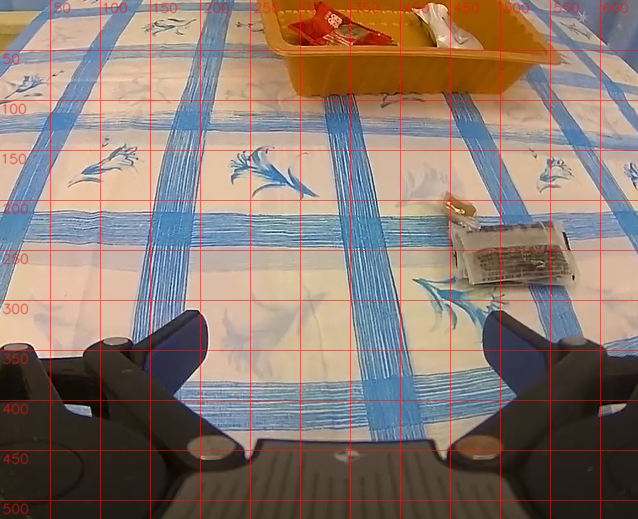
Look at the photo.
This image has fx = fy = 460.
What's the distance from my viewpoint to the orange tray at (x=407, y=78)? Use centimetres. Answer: Approx. 36.0 centimeters
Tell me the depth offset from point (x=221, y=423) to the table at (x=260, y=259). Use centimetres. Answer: Approx. 6.0 centimeters
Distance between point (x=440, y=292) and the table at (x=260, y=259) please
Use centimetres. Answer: Approx. 10.7 centimeters
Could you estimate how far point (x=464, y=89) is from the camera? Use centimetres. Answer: Approx. 38.9 centimeters
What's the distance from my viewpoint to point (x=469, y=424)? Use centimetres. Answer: Approx. 21.5 centimeters
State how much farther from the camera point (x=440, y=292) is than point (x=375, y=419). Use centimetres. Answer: Approx. 4.8 centimeters
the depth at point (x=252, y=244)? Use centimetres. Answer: Approx. 27.3 centimeters
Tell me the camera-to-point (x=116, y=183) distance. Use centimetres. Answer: Approx. 28.9 centimeters
